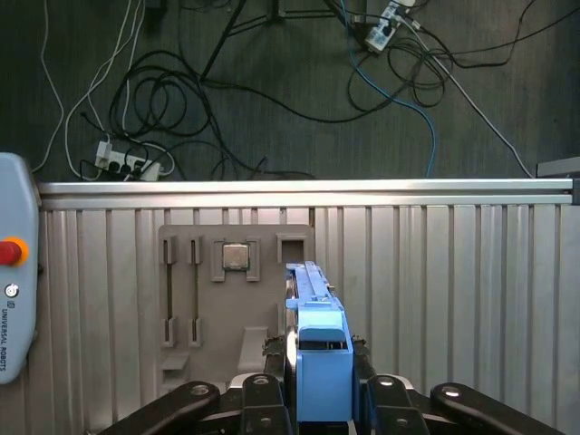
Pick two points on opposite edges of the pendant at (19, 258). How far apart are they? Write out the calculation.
Physical span ≈ 27.7 cm
Endpoints: (19, 157), (19, 372)
Span in pixels = 372 − 157 = 215 px
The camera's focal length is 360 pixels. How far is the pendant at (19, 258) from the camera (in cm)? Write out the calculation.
Depth = focal length × physical span ÷ span in pixels = 360 × 27.7 ÷ 215 = 46.4 cm
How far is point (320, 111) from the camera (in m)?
1.331
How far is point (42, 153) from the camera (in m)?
1.296
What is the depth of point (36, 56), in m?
1.292
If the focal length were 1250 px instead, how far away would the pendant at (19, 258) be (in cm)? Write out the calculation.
Depth = focal length × physical span ÷ span in pixels = 1250 × 27.7 ÷ 215 = 161.0 cm
